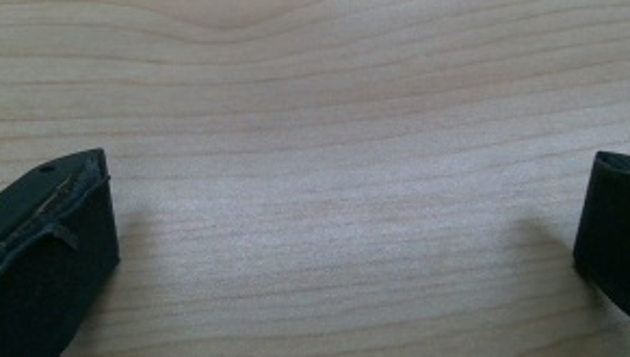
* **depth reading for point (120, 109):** 10.8 centimeters
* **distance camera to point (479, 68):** 11.5 centimeters
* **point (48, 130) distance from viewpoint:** 10.5 centimeters
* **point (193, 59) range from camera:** 11.4 centimeters
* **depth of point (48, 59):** 11.2 centimeters
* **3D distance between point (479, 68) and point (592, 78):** 2.7 centimeters
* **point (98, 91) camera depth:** 10.9 centimeters
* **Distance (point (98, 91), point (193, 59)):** 2.4 centimeters
